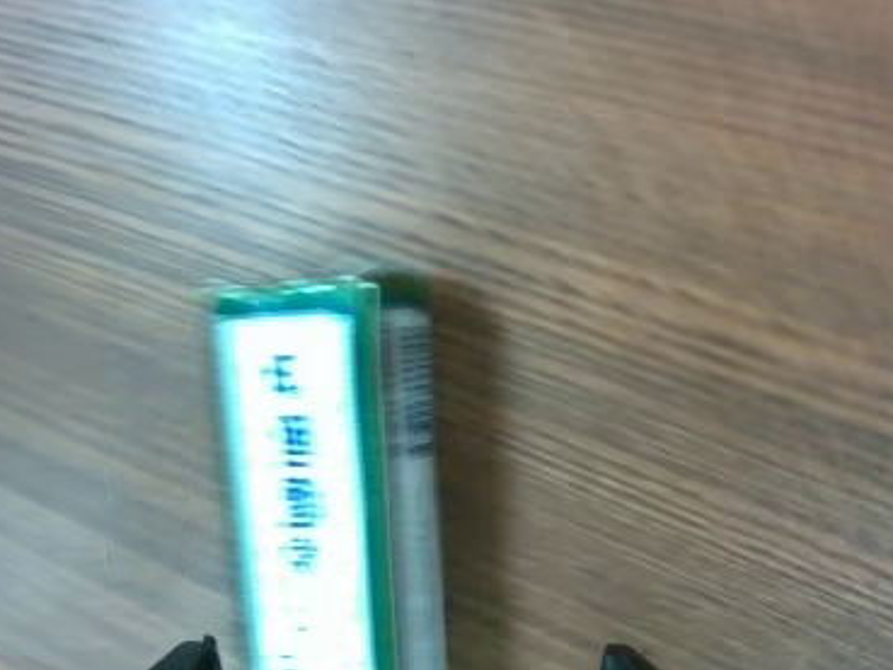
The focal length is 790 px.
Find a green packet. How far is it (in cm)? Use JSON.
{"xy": [325, 417], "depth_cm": 13.0}
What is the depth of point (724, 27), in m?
0.133
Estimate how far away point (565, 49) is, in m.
0.142
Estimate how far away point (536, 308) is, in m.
0.149
